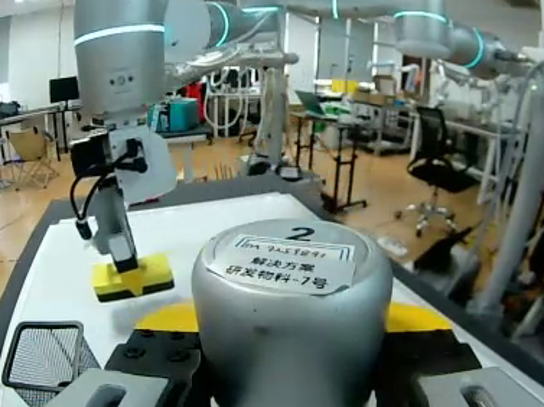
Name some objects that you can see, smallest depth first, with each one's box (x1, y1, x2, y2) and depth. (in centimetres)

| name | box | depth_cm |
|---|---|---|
| teal box | [169, 98, 199, 131] | 154.8 |
| black office chair | [395, 107, 476, 237] | 221.2 |
| laptop | [294, 91, 336, 118] | 264.2 |
| computer monitor | [49, 76, 79, 102] | 346.5 |

